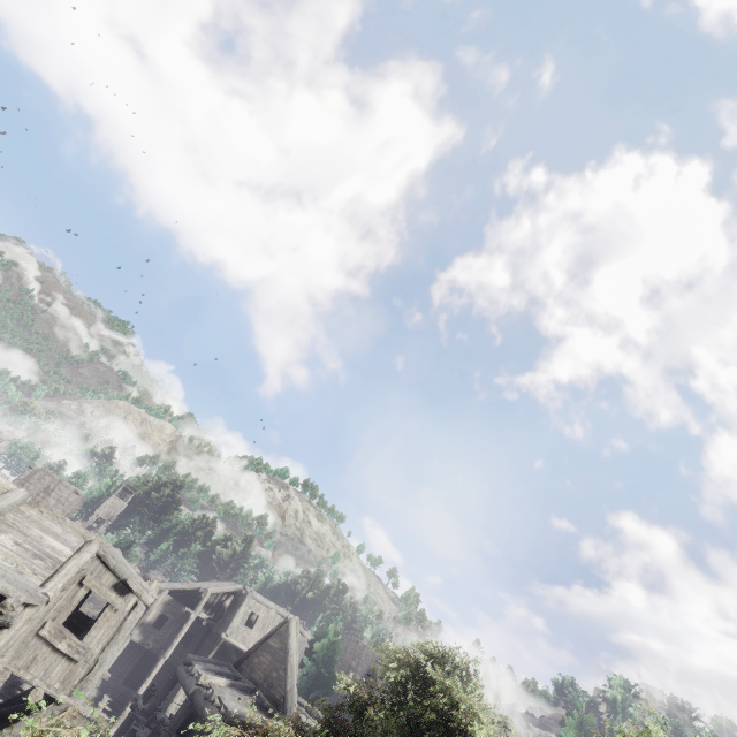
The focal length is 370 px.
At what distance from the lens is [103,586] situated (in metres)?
10.7

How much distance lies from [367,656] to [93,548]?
145 feet

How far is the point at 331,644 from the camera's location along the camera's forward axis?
31500 millimetres

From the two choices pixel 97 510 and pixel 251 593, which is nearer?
pixel 251 593

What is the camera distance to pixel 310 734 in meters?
9.66

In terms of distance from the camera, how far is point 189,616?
2700cm

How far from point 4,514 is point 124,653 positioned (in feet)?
87.8

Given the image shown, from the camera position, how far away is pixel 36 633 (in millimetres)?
9766

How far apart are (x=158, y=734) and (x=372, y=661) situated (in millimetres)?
33868

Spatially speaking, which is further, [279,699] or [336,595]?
[336,595]

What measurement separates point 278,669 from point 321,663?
59.2 feet

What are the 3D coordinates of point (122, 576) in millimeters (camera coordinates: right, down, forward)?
(-7365, 6227, 11039)

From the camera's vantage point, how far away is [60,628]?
9.98 metres

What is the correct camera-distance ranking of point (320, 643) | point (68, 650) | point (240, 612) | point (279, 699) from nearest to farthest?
point (68, 650)
point (279, 699)
point (240, 612)
point (320, 643)

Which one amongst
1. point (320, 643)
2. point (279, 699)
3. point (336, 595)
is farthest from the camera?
point (336, 595)

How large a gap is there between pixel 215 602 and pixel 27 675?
2827 centimetres

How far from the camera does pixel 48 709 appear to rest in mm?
9359

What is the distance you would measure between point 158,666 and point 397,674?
23.8 m

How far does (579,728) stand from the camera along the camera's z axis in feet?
99.3

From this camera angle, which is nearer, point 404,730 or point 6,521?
point 404,730

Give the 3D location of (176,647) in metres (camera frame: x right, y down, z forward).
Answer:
(-14.37, 20.92, 27.61)

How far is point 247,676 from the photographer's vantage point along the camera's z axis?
18.4m

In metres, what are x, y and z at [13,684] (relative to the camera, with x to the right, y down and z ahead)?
(-20.49, 18.23, 21.25)
